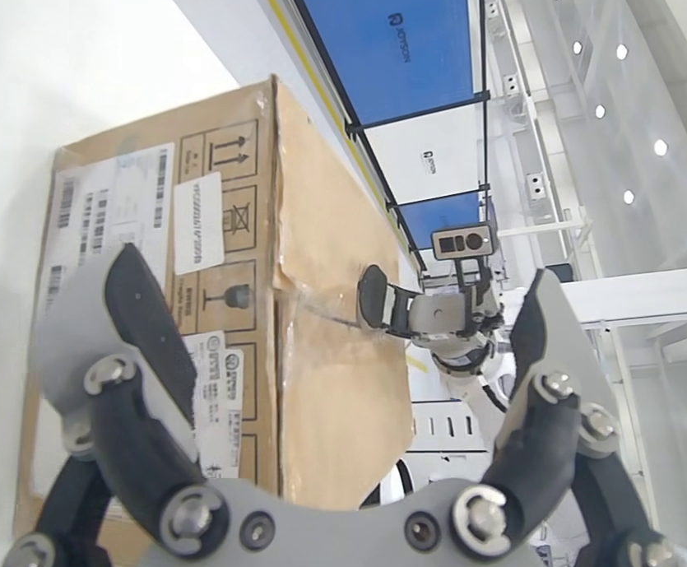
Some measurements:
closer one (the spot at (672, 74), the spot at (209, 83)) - the spot at (209, 83)
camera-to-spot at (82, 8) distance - 0.27 meters
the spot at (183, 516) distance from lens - 0.06 meters
